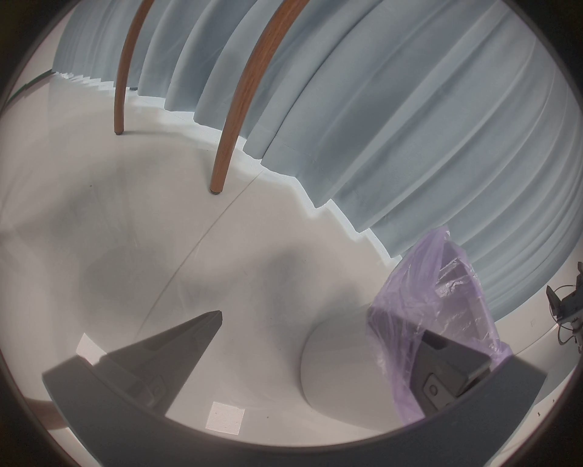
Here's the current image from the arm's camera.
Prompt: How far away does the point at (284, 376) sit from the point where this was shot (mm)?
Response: 179

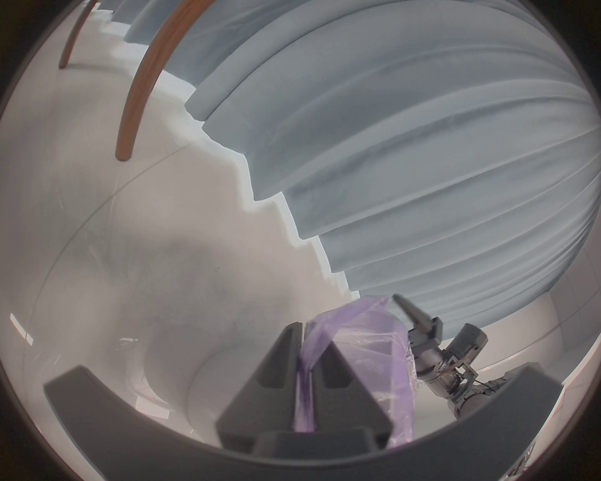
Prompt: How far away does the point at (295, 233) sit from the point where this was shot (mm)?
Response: 493

